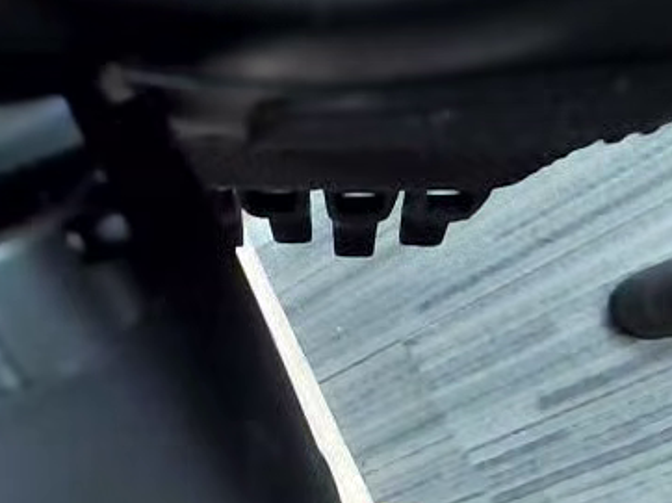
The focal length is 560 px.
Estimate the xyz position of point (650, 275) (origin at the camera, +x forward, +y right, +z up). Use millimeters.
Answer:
(530, 291, -23)

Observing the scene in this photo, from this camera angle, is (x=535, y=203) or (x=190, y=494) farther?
(x=535, y=203)

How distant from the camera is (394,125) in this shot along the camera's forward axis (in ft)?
0.211

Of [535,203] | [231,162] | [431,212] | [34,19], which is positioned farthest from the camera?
[535,203]

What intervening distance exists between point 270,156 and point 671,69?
43mm

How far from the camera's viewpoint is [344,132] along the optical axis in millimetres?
65

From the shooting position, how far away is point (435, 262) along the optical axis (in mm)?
625

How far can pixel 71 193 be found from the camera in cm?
4.8

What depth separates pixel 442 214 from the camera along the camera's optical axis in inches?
5.42

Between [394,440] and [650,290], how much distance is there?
0.985 ft

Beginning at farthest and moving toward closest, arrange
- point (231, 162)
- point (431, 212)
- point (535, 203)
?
point (535, 203) > point (431, 212) > point (231, 162)

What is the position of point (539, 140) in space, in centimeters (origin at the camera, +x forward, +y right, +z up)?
(7.0, 2.4, 1.3)

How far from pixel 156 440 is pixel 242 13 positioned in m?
0.038

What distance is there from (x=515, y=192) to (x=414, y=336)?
0.613 ft

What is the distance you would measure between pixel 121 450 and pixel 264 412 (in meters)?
0.016

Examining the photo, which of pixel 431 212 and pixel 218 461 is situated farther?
pixel 431 212

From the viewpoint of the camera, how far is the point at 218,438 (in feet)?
0.176

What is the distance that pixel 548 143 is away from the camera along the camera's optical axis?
0.071m

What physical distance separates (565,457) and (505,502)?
7.8cm

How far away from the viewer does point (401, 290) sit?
63.7 cm

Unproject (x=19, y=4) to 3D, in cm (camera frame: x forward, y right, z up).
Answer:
(4.6, -2.5, 1.9)

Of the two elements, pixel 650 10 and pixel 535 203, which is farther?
pixel 535 203

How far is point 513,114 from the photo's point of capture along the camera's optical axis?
0.064 meters
